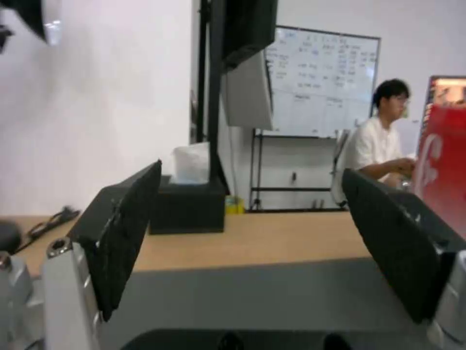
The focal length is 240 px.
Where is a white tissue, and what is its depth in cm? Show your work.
Location: (191, 158)
Opposite edges: (174, 163), (209, 163)
Span in the image = 209 - 174 = 35 px
Actual span ~ 9.2 cm
Distance = focal length * actual span / span in the image = 240 * 9.2 / 35 = 63.1 cm
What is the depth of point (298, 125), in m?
2.964
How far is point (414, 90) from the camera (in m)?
3.226
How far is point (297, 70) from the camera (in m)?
2.824
